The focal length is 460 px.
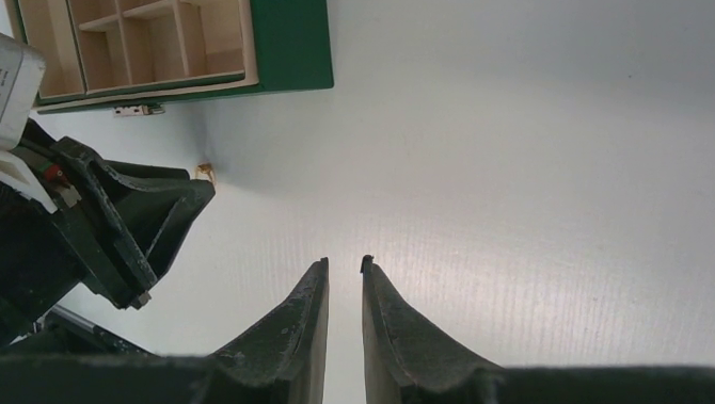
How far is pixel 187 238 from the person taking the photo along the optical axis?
36.8 cm

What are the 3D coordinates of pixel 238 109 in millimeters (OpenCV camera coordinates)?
(-79, -61, 306)

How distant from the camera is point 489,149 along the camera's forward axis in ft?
0.739

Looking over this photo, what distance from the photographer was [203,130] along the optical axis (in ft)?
1.080

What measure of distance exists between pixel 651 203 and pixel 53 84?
378mm

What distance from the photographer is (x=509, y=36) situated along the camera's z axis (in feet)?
0.687

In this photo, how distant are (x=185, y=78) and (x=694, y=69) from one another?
0.230 metres

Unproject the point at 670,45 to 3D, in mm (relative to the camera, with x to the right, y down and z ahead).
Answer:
(121, -60, 180)

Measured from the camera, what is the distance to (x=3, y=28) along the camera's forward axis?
44.6 cm

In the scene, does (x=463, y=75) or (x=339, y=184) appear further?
(x=339, y=184)

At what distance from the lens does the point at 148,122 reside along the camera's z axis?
36.0 centimetres

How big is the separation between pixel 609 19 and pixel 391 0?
101 millimetres

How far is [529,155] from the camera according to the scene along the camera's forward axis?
0.216m

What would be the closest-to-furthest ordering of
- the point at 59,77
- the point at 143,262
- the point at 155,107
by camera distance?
the point at 143,262, the point at 155,107, the point at 59,77

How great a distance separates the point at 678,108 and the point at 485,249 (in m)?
0.103

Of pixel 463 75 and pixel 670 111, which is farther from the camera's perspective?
pixel 463 75

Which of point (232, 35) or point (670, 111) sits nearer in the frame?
point (670, 111)

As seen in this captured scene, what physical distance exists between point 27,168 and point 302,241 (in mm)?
159

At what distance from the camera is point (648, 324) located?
20.5 cm

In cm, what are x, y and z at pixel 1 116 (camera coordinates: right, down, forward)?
(-13.3, -3.2, 16.8)

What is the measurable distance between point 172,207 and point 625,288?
0.248 meters

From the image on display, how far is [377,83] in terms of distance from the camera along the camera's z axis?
24.9 cm

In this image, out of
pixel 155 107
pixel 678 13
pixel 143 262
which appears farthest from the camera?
pixel 155 107
